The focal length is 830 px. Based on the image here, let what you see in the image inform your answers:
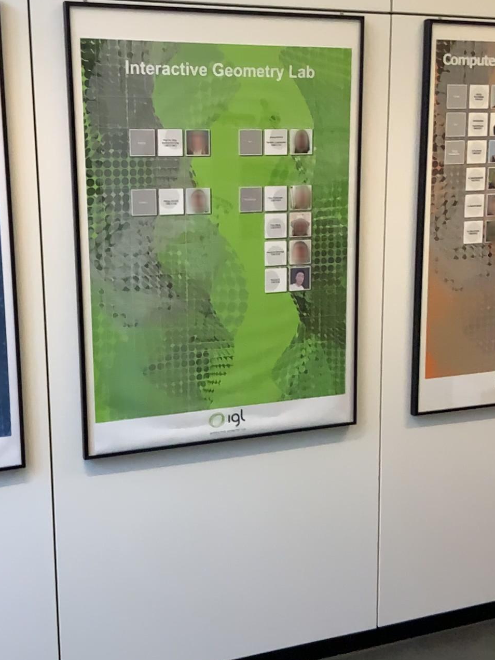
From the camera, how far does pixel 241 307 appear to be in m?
2.56

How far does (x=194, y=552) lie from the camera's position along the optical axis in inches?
105

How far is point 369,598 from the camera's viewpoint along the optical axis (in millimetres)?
2978

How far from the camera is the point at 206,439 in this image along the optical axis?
102 inches

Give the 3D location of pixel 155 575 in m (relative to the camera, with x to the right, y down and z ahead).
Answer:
(-0.29, 0.78, 2.64)

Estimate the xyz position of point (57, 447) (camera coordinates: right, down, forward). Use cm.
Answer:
(-56, 34, 242)

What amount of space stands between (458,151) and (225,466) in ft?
4.21

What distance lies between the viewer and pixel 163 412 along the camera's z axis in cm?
253

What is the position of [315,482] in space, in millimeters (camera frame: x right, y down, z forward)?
(224, 507, 2800)

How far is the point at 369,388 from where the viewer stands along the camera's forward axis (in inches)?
111

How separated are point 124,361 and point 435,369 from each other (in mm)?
1099

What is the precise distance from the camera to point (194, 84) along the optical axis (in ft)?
7.79

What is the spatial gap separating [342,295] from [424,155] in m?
0.53

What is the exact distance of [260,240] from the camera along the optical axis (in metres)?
2.54

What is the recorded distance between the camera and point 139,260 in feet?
7.89

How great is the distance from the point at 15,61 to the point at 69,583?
1.53 metres
